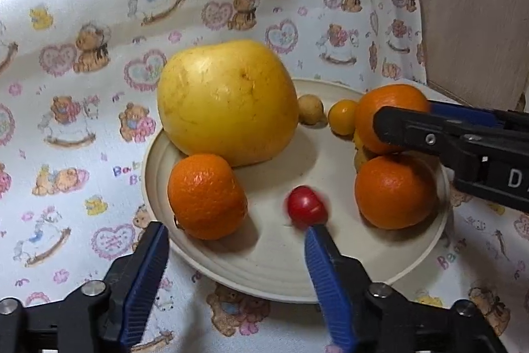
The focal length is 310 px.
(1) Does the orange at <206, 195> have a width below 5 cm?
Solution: Yep.
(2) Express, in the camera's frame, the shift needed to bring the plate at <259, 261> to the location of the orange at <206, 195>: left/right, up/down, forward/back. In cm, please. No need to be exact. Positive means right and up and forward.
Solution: -3, 4, -1
